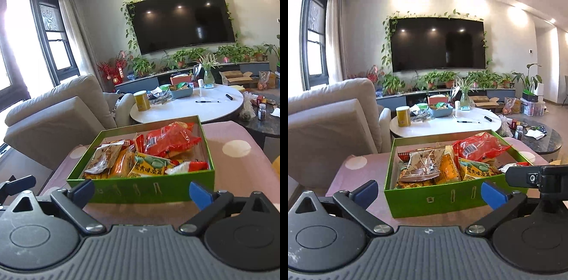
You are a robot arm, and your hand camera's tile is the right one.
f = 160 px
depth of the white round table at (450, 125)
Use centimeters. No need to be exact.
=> 96 cm
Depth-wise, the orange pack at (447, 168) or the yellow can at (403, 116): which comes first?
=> the orange pack
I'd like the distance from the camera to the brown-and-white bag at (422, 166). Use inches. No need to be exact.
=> 11 in
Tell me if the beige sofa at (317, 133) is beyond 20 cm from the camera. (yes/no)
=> yes
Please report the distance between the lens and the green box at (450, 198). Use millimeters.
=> 253 mm
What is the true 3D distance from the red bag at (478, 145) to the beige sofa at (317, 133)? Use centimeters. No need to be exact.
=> 50 cm
